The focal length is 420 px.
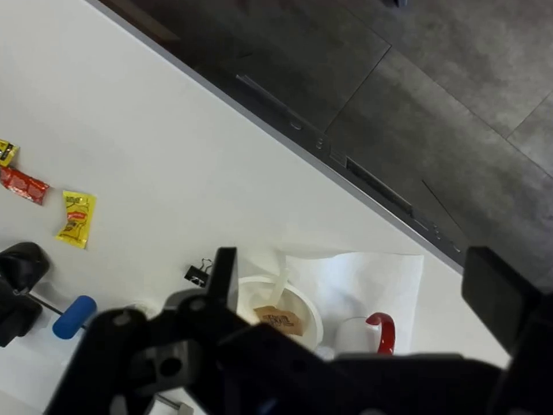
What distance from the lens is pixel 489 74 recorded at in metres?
1.244

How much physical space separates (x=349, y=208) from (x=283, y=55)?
89.6 cm

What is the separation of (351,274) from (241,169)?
0.195 metres

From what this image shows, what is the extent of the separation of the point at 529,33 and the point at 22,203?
131.9cm

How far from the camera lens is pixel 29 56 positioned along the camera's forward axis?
0.476 m

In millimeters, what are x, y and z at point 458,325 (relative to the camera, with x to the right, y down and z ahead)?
(242, 157, 562)

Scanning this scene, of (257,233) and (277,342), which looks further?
(257,233)

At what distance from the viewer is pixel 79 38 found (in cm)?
46.6

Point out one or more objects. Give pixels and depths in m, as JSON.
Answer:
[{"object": "white bowl", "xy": [315, 314], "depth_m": 0.507}, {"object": "yellow sachet", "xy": [78, 219], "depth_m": 0.547}, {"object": "red sachet", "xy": [24, 185], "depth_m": 0.525}, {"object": "red-handled mug", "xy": [385, 335], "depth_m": 0.476}]

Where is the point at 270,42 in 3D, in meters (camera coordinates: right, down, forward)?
(-0.018, -0.495, 1.269)

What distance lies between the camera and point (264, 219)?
0.528m

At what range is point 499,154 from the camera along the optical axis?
1326mm

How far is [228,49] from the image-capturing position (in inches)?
50.74

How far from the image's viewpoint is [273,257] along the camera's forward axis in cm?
54.7

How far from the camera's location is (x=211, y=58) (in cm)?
130.6

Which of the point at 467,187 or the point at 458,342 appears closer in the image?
the point at 458,342

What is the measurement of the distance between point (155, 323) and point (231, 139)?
394mm

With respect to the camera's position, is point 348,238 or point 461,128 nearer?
point 348,238
